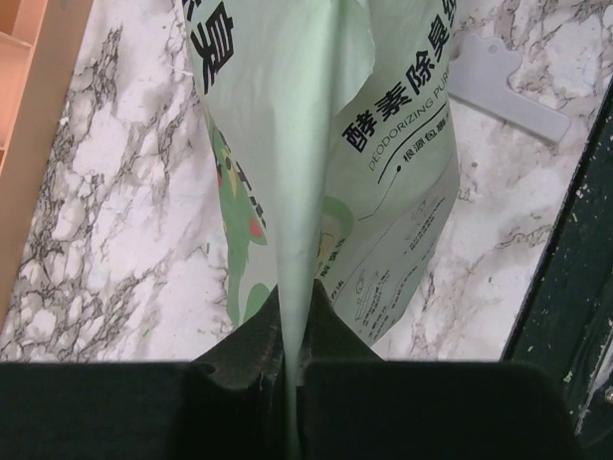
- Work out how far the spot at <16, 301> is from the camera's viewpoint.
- 37.7 centimetres
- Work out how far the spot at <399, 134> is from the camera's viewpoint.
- 14.8 centimetres
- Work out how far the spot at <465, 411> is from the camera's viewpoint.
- 3.2 centimetres
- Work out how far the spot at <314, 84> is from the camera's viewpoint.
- 9.2 centimetres
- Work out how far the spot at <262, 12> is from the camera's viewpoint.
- 10.5 centimetres
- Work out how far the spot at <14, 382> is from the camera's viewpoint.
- 3.4 centimetres
